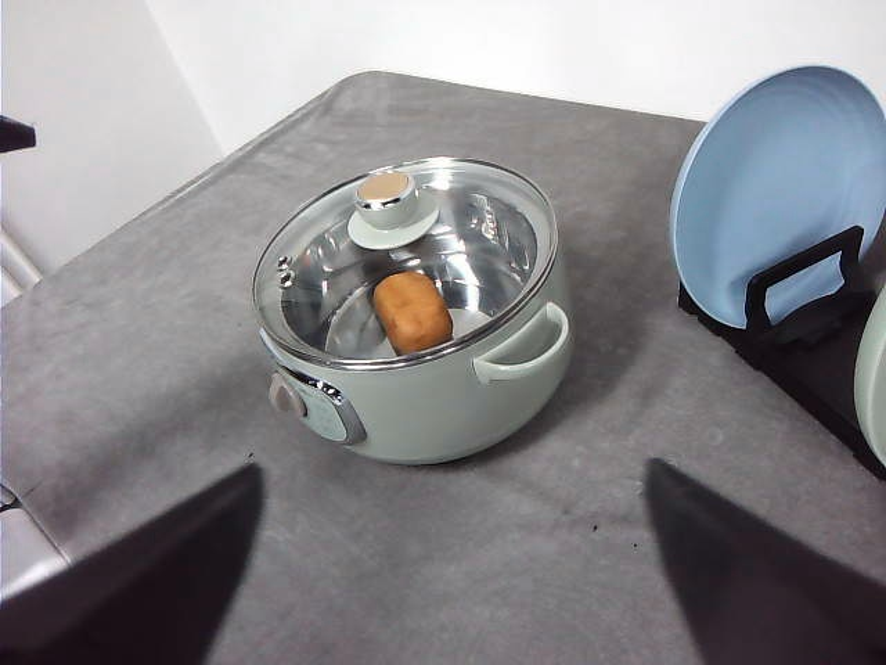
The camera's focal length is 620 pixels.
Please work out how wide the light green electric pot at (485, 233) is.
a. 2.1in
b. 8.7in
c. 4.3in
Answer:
b
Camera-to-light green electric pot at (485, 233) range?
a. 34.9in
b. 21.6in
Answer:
b
